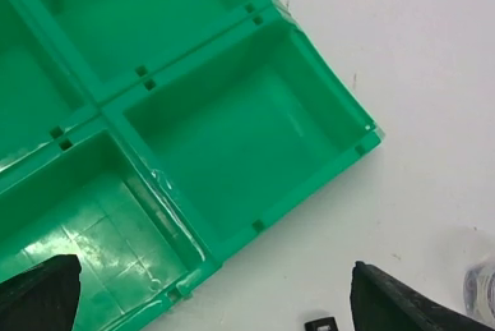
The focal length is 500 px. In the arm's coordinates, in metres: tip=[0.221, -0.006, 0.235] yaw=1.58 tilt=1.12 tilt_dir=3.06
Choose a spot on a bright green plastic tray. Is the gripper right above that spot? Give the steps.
Bright green plastic tray: at (143, 5)
Spot straight below the gripper: (176, 300)
Error right in the picture: about -0.031 m
Error up in the picture: about 0.235 m
Picture right, in the arm's axes = (cos(yaw), sin(yaw)) = (cos(1.58), sin(1.58)) = (-0.009, 1.000)
Picture up, in the arm's axes = (-sin(yaw), cos(yaw)) = (-1.000, -0.009)
Move = error right * picture right + error up * picture up = -0.031 * (-0.009, 1.000) + 0.235 * (-1.000, -0.009) = (-0.235, -0.033) m
Target = tip + move = (0.221, -0.006) + (-0.235, -0.033) = (-0.014, -0.039) m
Length of the move = sqrt((-0.235)^2 + (-0.033)^2) = 0.237 m
Lined up (within 0.02 m)? 0.237 >= 0.02, so no
